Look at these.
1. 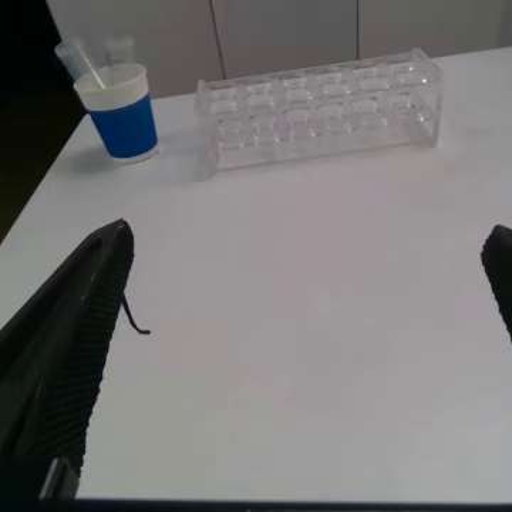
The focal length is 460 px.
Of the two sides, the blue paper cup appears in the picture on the left.
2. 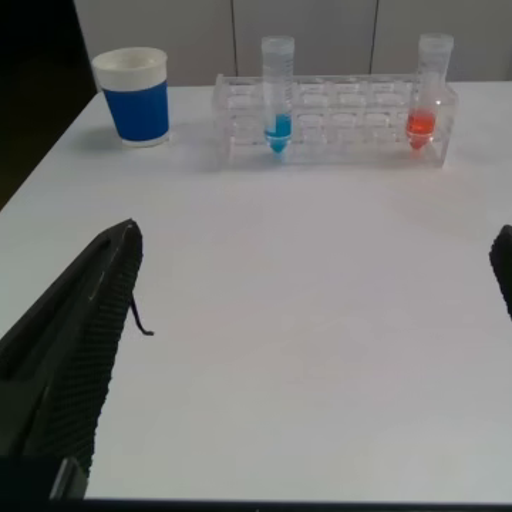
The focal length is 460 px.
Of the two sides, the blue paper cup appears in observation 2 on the left.
